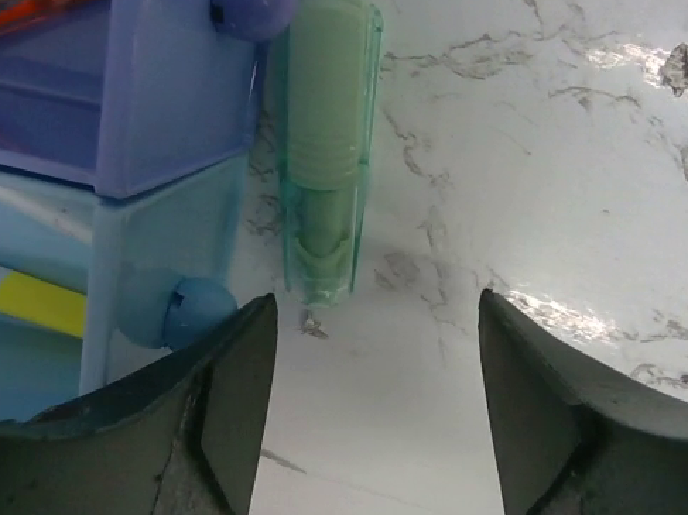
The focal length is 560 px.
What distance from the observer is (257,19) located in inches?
4.15

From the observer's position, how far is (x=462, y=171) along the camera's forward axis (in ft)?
0.509

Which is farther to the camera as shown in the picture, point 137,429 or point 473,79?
point 473,79

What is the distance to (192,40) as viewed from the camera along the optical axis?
98 millimetres

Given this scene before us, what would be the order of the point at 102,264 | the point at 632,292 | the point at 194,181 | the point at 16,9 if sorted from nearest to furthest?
the point at 102,264 → the point at 194,181 → the point at 16,9 → the point at 632,292

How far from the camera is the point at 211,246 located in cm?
14.0

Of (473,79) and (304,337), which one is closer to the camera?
(473,79)

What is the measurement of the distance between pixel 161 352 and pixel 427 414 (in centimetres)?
9.6

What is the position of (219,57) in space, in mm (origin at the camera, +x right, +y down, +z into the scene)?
(-25, -41, 113)

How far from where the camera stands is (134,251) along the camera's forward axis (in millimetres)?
95

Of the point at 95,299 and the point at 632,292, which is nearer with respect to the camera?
the point at 95,299

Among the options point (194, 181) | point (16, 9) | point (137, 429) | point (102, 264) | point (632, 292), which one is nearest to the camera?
point (137, 429)

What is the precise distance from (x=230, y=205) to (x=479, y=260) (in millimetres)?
73

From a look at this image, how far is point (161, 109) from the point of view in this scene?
0.302ft

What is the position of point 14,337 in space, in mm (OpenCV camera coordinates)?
(-99, 24, 173)

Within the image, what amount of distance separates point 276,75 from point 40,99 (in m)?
0.063

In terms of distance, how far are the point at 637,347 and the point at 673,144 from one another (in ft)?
0.207

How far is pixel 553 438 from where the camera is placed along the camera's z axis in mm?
82

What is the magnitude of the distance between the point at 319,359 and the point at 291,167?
65 mm

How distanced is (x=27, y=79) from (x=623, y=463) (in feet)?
0.546

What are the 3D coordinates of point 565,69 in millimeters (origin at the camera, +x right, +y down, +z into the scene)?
(60, -51, 143)

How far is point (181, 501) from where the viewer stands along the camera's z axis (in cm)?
8.2

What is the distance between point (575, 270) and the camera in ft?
0.528
